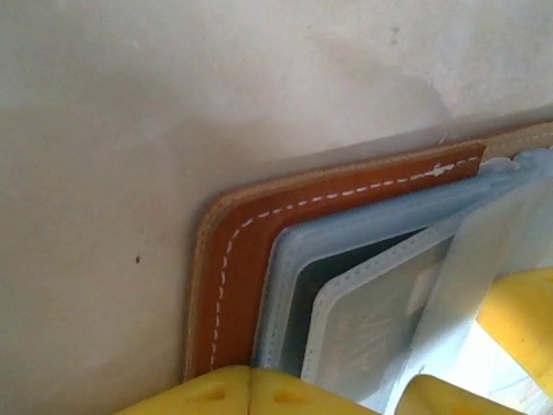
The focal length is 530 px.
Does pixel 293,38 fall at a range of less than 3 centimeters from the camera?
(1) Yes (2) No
2
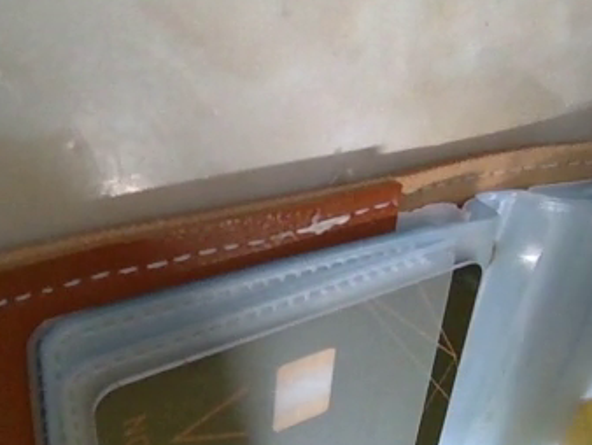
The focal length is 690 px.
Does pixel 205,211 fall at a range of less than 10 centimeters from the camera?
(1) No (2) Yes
2
